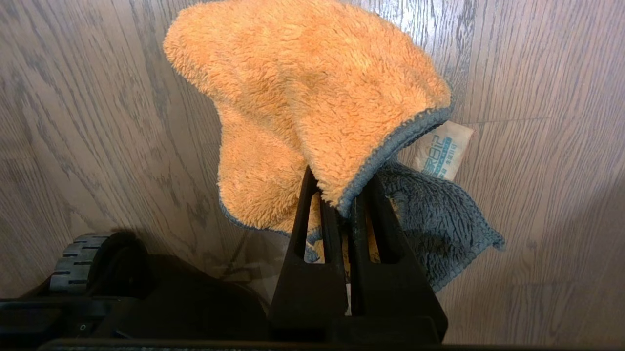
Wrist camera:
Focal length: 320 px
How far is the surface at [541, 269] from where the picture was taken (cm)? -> 54.3 centimetres
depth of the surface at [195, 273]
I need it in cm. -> 55.9 centimetres
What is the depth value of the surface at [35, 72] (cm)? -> 42.4 centimetres
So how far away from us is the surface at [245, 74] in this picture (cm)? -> 12.1 centimetres
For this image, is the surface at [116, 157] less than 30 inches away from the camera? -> yes
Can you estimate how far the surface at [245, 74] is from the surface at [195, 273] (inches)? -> 20.5 inches
